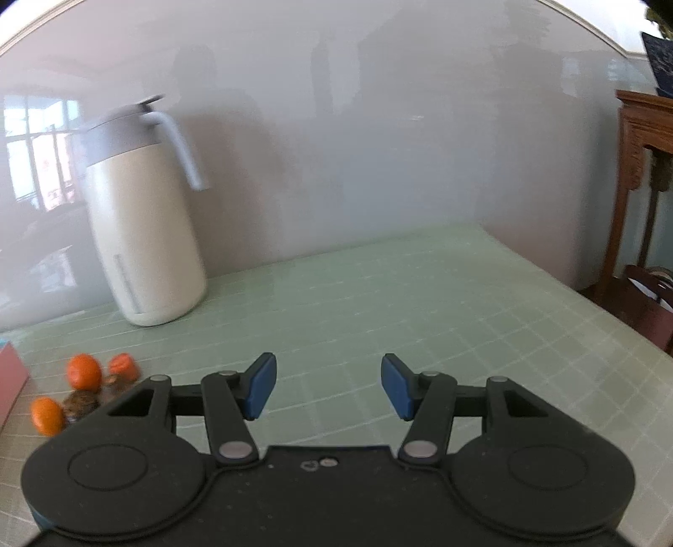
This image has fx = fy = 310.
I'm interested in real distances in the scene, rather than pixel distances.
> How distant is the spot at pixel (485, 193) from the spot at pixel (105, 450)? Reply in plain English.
approx 0.607m
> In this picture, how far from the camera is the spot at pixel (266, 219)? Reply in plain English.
That's 0.448m.
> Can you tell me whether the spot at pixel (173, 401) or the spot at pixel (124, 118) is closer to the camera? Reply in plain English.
That's the spot at pixel (173, 401).
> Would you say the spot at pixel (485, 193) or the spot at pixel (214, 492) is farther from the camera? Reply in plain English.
The spot at pixel (485, 193) is the more distant one.
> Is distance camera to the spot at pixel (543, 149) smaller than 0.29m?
no
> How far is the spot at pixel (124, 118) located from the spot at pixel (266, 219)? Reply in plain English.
They're about 0.251m apart.
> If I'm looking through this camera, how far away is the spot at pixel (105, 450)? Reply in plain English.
That's 0.047m.
